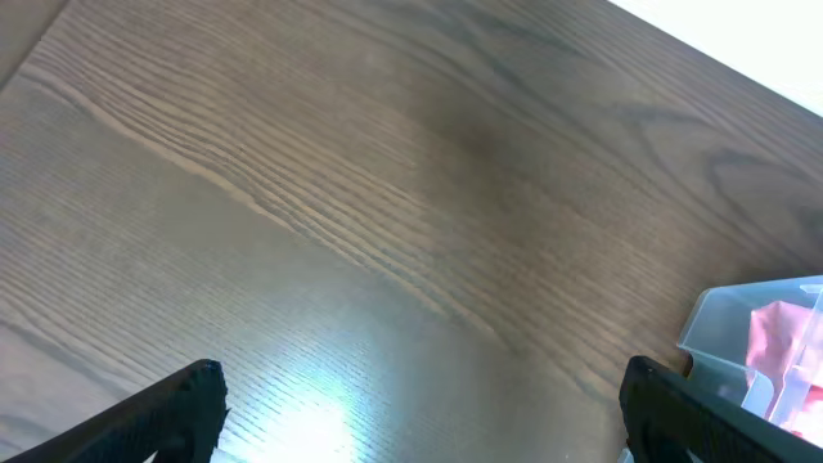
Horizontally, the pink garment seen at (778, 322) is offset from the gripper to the right.
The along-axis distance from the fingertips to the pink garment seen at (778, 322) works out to 19.1 cm.
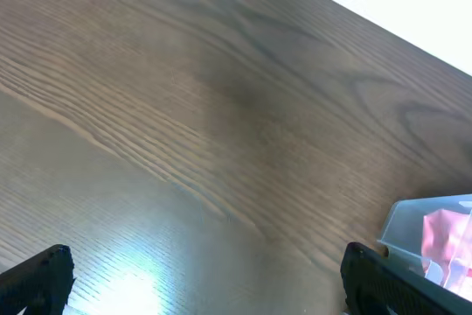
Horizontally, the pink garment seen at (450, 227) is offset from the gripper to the right.
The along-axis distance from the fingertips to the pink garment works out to 18.2 cm.
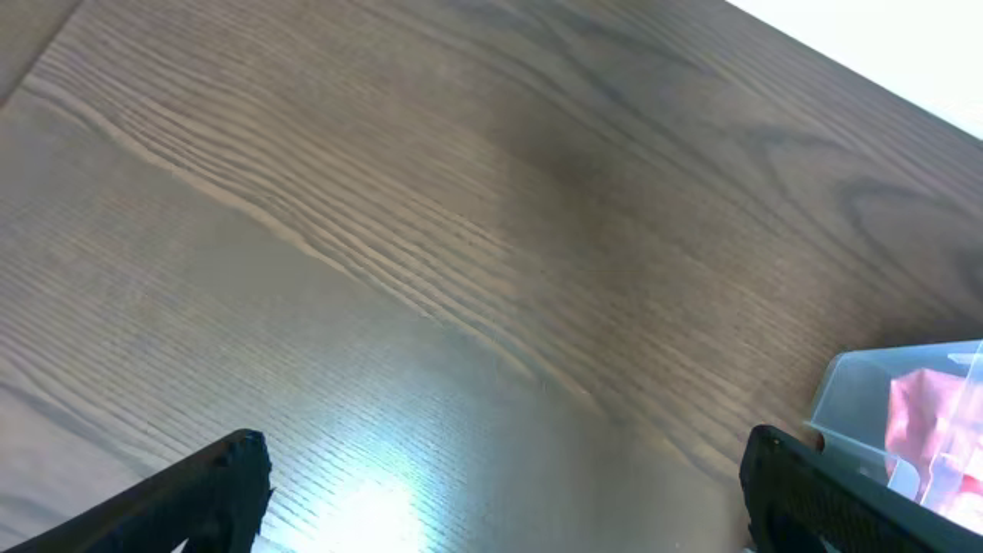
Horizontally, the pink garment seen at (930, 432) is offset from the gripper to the right.
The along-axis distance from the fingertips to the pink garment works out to 16.9 cm.
